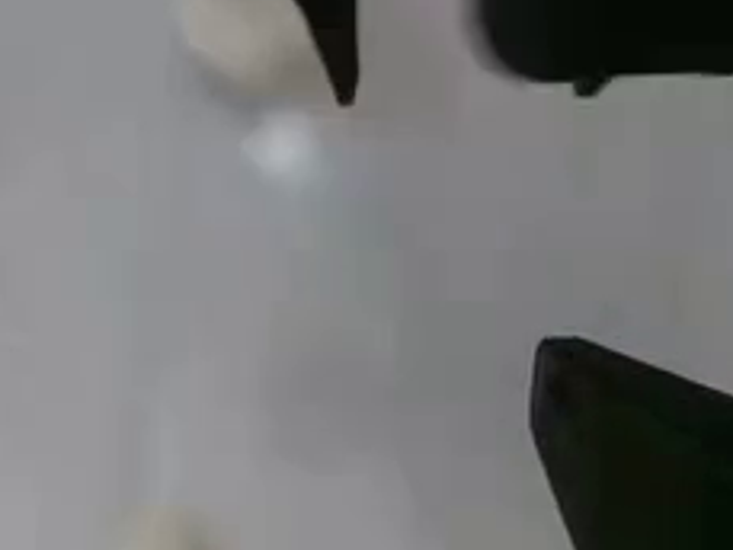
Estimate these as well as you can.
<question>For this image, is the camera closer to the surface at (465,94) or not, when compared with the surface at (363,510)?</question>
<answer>nope</answer>
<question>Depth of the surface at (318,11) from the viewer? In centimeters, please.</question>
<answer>22.3</answer>
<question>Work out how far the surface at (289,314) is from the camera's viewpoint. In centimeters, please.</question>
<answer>36.3</answer>
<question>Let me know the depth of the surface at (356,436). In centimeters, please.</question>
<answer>34.7</answer>
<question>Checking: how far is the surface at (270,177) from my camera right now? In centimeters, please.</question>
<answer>38.5</answer>
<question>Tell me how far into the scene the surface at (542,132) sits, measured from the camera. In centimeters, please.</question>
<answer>39.3</answer>
